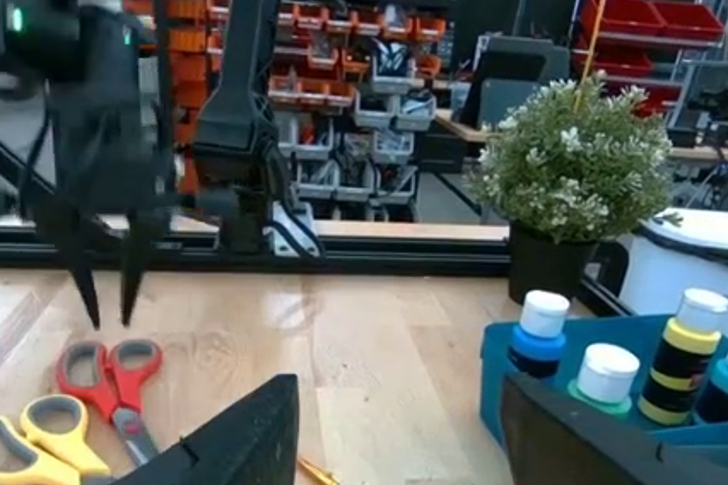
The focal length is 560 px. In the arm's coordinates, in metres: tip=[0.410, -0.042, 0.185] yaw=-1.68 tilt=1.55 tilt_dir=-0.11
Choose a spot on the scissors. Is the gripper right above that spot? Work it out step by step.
Scissors: pixel (117, 374)
Going straight down, the gripper lands: below the image
Offset right in the image ≈ -0.166 m
Offset up in the image ≈ 0.259 m
Image right, in the arm's axes = (cos(yaw), sin(yaw)) = (cos(-1.68), sin(-1.68)) = (-0.109, -0.994)
Image up, in the arm's axes = (-sin(yaw), cos(yaw)) = (0.994, -0.109)
Move = offset right · image right + offset up · image up = -0.166 · (-0.109, -0.994) + 0.259 · (0.994, -0.109) = (0.276, 0.137) m
New position = tip + move = (0.410, -0.042) + (0.276, 0.137) = (0.686, 0.095) m
Length of the move = √(0.276² + 0.137²) = 0.308 m
Lined up (within 0.02 m)? 0.308 ≥ 0.02, so no
